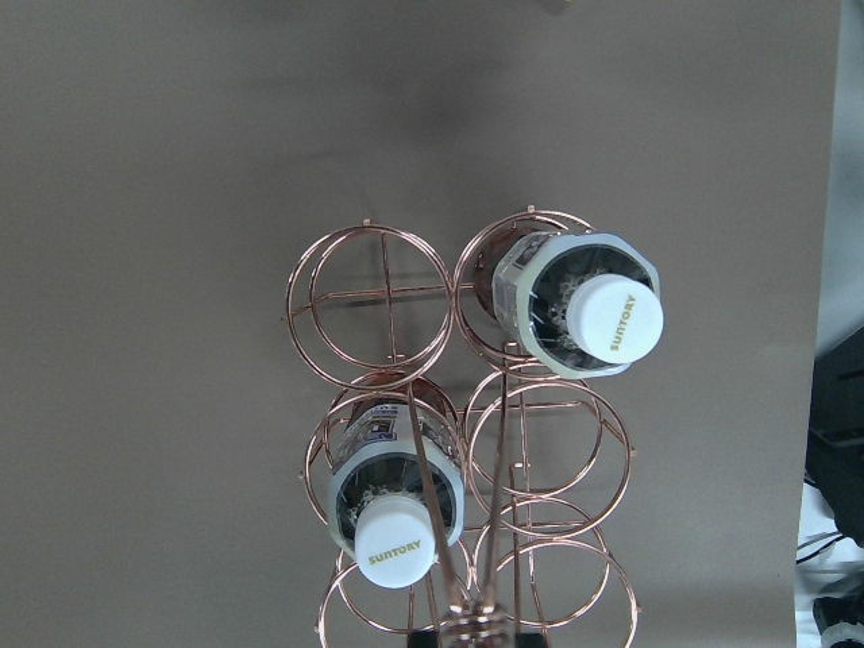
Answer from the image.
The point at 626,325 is 19 cm above the table.
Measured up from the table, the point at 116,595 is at 0 cm.
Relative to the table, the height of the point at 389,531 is 21 cm.
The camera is 44 cm above the table.
